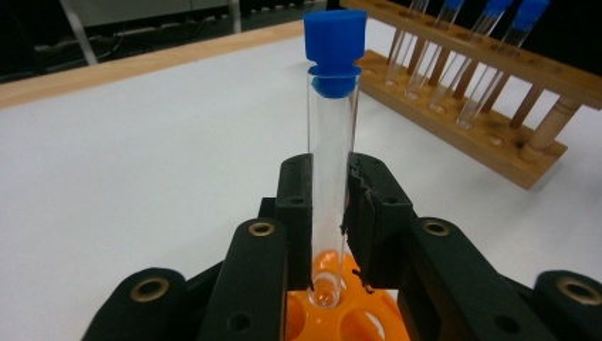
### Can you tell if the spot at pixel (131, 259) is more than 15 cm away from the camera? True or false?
true

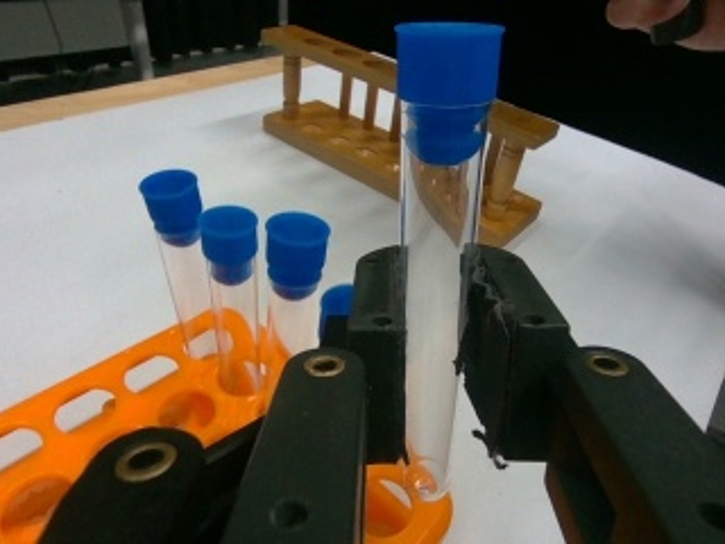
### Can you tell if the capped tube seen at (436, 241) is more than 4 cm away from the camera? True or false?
true

